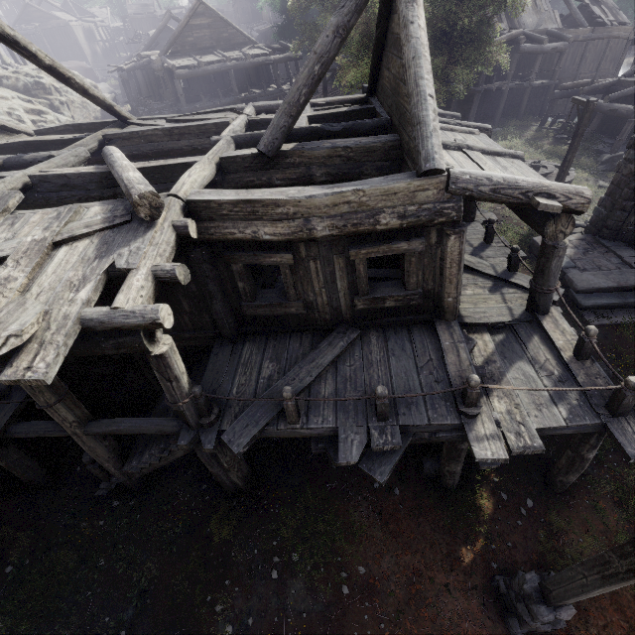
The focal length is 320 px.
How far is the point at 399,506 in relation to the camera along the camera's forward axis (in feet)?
23.1

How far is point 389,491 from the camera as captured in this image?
7273 mm

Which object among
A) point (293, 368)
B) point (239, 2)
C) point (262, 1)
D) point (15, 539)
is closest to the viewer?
point (293, 368)

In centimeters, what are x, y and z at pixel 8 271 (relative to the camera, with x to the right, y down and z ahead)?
(-434, -65, 446)

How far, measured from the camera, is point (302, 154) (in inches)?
280

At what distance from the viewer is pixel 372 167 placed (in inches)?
284

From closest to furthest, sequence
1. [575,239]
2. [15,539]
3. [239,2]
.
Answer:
1. [15,539]
2. [575,239]
3. [239,2]

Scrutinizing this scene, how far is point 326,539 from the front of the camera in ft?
20.2

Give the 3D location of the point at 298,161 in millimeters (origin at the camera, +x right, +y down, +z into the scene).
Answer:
(-440, -3555, 7223)

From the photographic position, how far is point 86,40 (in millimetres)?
55656

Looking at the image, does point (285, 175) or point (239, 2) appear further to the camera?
point (239, 2)

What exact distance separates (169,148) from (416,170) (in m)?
9.20

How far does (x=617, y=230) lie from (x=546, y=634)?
13374mm

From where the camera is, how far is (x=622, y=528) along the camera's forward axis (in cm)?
639

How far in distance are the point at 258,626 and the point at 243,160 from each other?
9.33 metres

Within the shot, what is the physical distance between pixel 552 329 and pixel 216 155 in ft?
27.3

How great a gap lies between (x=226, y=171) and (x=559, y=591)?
9.66 metres

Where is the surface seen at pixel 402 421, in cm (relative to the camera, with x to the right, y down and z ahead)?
(145, 177, 543)

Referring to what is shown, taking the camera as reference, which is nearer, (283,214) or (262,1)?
(283,214)

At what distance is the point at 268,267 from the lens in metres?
13.8

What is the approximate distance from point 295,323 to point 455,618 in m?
6.17

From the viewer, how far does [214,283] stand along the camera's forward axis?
20.9 ft
